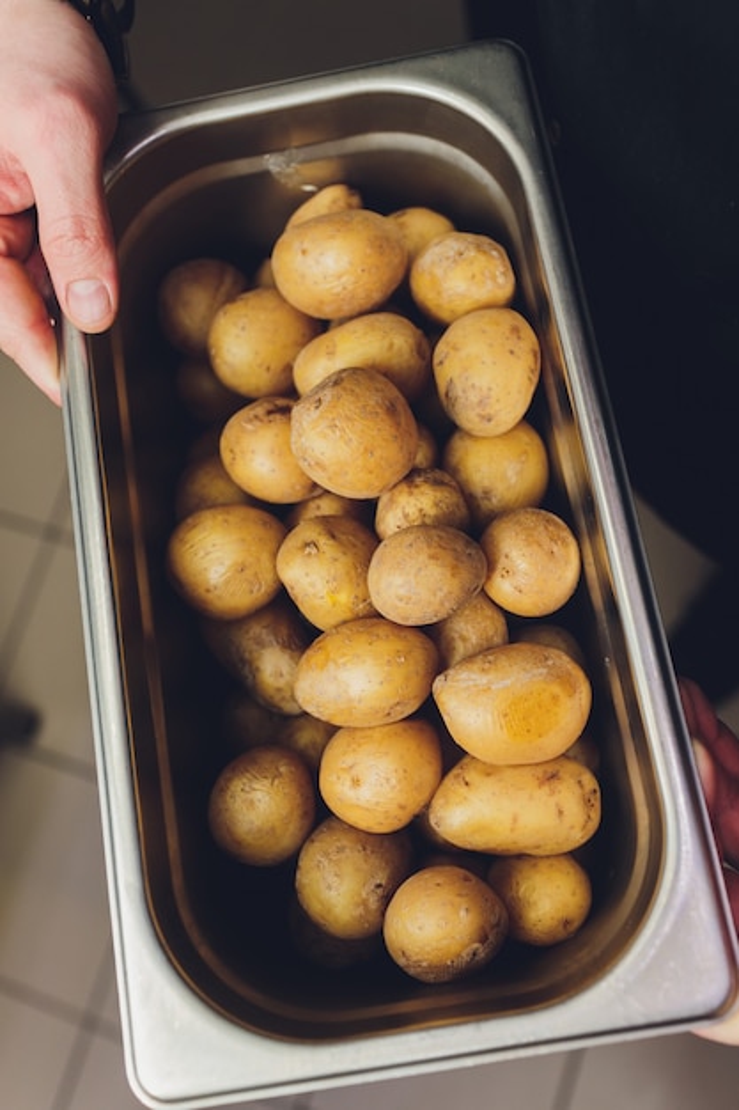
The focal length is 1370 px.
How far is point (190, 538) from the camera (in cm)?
49.4
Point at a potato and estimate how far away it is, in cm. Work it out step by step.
Pixel: (518, 807)
Edges: (429, 807), (599, 805)
Span in the image = √((599 − 429)² + (807 − 805)²) = 170 px
True span ≈ 5.6 cm
Depth = focal length × true span ÷ span in the image = 1370 × 5.6 ÷ 170 = 45.1 cm
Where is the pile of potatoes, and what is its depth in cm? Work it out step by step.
Pixel: (385, 587)
Edges: (321, 190), (449, 977)
Span in the image = √((449 − 321)² + (977 − 190)²) = 797 px
True span ≈ 27.8 cm
Depth = focal length × true span ÷ span in the image = 1370 × 27.8 ÷ 797 = 47.8 cm
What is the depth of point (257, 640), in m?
0.504
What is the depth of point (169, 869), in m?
0.454
